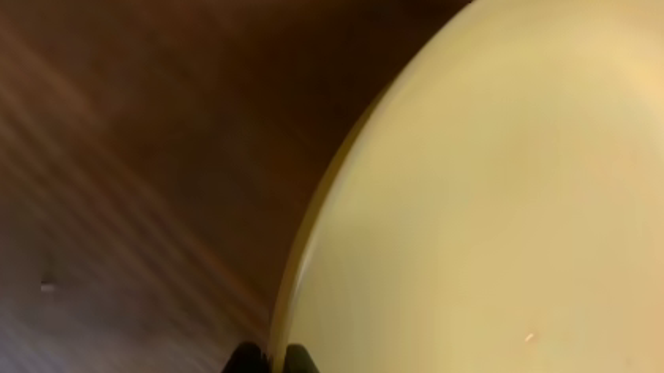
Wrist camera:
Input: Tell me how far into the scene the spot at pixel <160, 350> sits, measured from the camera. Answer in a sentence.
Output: The spot at pixel <160, 350> has a depth from the camera of 7.7 in.
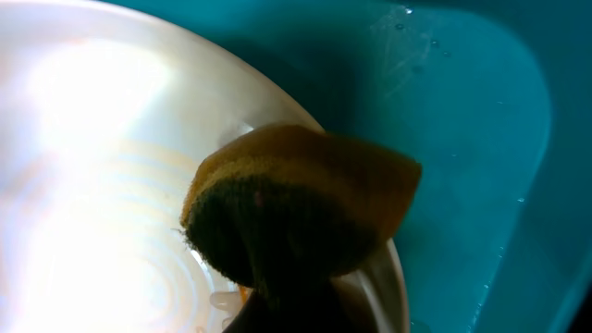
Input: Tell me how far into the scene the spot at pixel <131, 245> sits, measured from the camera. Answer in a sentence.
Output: The spot at pixel <131, 245> has a depth from the camera of 4.2 in.
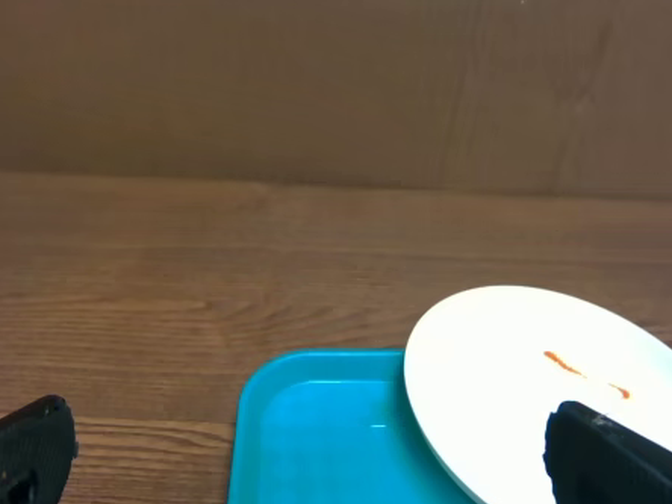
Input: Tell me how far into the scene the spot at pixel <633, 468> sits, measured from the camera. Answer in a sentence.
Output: The spot at pixel <633, 468> has a depth from the camera of 2.9 in.
